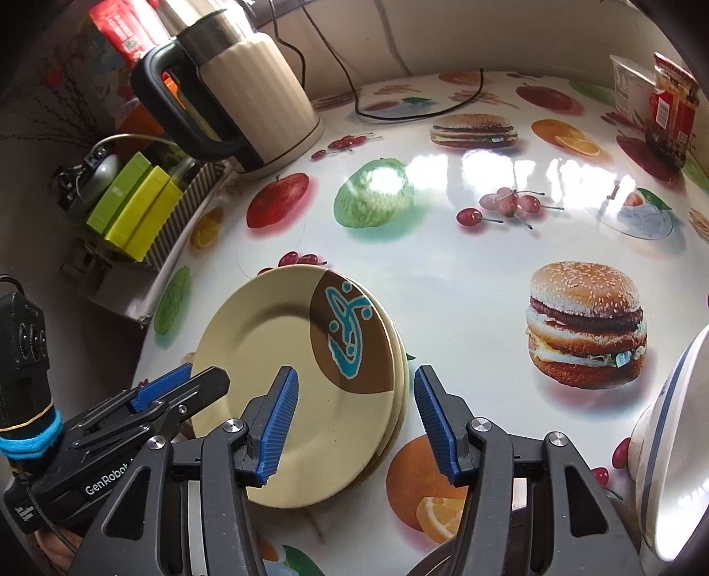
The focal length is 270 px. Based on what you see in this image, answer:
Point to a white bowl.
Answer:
(668,448)

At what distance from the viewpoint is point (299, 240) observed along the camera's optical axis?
232mm

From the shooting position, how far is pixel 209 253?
285 mm

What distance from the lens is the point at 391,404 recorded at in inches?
4.52

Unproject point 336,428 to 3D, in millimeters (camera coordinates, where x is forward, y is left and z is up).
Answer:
(124, 9, -63)

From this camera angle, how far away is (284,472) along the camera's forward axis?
12.2 cm

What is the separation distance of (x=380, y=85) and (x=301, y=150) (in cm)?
21.1

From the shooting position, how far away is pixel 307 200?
25.4cm

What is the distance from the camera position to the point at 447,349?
0.485 ft

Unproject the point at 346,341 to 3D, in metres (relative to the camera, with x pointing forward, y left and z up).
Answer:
(0.141, 0.004, -0.021)

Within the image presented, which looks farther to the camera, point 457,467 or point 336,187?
point 336,187

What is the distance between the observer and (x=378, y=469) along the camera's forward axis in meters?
0.132

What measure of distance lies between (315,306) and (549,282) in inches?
5.76

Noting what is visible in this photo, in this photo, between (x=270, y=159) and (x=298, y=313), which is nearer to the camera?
(x=298, y=313)

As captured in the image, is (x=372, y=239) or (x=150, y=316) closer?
(x=372, y=239)

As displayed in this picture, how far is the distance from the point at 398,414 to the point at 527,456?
68mm

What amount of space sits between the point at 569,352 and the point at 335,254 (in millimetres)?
177

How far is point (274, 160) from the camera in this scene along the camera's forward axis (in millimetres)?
298
